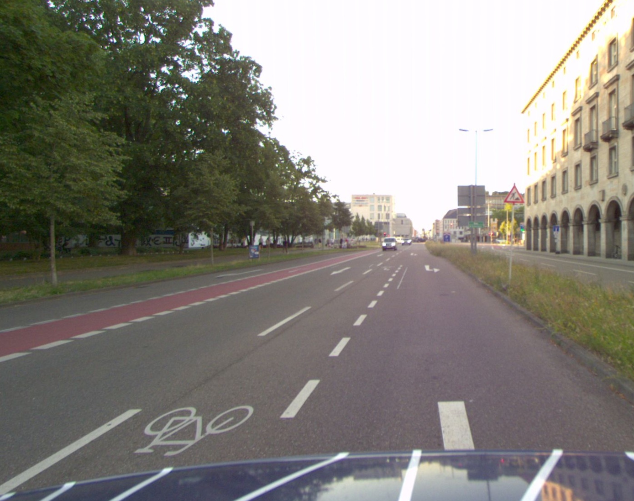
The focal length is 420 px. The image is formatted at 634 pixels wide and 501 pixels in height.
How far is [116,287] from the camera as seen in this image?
1730 centimetres

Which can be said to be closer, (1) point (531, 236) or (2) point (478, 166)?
(2) point (478, 166)

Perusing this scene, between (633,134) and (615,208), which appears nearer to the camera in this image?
(633,134)

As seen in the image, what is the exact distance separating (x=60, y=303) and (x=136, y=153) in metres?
12.6

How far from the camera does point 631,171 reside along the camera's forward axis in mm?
24443

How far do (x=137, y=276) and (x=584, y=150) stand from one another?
35.2m

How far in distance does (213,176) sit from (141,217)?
21.1ft

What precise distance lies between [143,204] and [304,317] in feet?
67.7

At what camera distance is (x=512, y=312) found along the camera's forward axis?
7885mm

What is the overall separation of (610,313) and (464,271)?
37.5 feet

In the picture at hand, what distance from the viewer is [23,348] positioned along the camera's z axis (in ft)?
27.4

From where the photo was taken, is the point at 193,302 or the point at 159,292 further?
the point at 159,292

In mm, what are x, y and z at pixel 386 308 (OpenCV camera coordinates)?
(1769, 1403, 10032)

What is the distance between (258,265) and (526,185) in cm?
4185

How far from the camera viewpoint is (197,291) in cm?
1594

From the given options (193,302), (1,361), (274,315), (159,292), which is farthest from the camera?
(159,292)

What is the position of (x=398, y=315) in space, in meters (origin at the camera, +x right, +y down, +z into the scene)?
(1.85, 1.42, 8.95)

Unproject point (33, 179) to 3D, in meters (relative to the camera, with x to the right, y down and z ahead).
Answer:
(-8.80, -2.34, 16.16)

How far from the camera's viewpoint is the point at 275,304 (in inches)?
459

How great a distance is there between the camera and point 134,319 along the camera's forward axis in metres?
10.7

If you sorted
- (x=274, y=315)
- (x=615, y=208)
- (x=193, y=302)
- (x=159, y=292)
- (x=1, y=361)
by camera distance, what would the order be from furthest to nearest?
(x=615, y=208) > (x=159, y=292) > (x=193, y=302) > (x=274, y=315) > (x=1, y=361)

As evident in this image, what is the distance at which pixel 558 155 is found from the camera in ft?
130

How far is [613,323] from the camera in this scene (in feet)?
18.1
